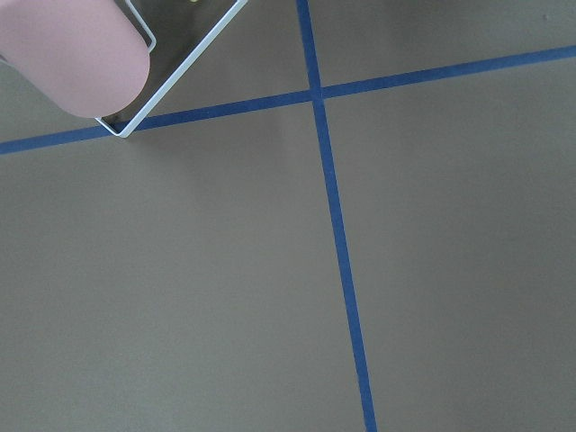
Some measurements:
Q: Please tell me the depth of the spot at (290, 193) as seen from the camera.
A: 369 millimetres.
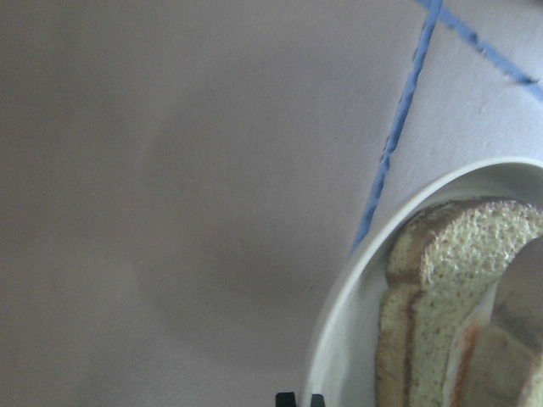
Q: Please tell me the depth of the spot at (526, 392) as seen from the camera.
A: 147 millimetres.
